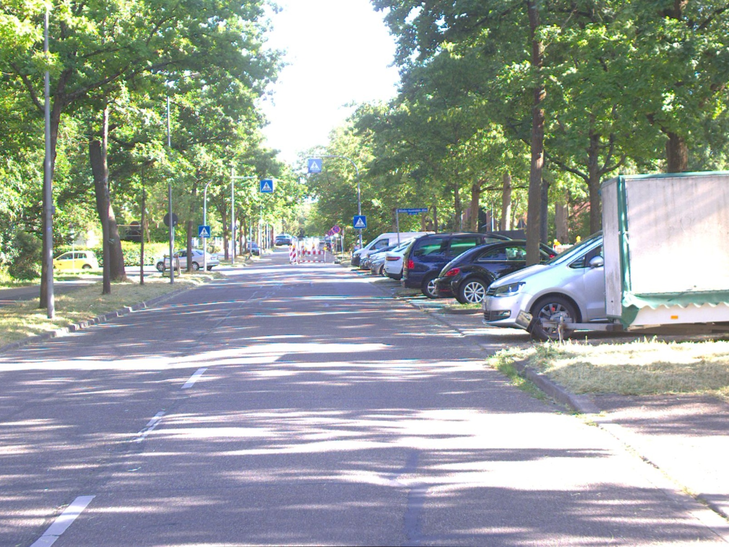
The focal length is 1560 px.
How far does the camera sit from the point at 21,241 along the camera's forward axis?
72851 mm

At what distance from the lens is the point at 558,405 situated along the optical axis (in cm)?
1490

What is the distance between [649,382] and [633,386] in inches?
16.4

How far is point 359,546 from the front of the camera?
8059 mm

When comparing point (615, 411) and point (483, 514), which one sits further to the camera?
point (615, 411)

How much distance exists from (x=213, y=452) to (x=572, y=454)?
8.78 ft

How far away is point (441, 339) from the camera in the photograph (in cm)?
2501

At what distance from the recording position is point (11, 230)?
202 ft

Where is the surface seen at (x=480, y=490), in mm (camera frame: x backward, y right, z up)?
(-9873, 735, -1362)

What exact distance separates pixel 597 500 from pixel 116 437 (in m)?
4.94

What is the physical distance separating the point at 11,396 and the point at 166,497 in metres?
8.26

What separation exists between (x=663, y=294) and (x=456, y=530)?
12031 millimetres

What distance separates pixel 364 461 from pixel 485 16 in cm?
2397

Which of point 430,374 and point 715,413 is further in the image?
point 430,374

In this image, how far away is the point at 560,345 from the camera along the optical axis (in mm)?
20813

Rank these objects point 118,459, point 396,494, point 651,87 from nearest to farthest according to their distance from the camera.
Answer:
point 396,494 < point 118,459 < point 651,87

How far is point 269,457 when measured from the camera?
1135 centimetres

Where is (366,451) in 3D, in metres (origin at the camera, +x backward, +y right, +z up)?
(-11.56, 0.01, -1.31)

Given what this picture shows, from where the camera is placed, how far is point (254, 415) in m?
14.2

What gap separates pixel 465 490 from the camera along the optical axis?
32.3 ft

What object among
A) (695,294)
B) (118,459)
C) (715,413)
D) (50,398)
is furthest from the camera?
(695,294)

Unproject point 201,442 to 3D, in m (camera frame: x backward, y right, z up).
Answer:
(-12.36, -1.29, -1.33)

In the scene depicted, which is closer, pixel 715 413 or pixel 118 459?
pixel 118 459
